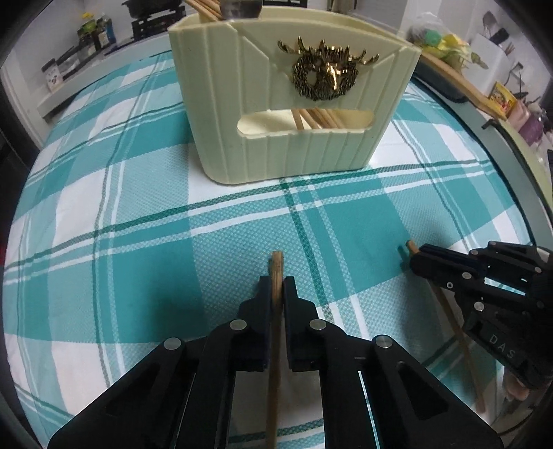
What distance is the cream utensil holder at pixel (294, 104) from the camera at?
Roughly 0.108 m from the viewpoint.
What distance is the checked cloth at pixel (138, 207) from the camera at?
Roughly 0.154 m from the viewpoint.
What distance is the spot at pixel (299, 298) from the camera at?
Roughly 0.101 m from the viewpoint.
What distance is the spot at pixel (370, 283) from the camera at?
Roughly 0.137 m from the viewpoint.
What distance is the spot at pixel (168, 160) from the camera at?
Roughly 0.177 m from the viewpoint.
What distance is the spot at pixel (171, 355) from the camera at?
Roughly 0.060 m from the viewpoint.
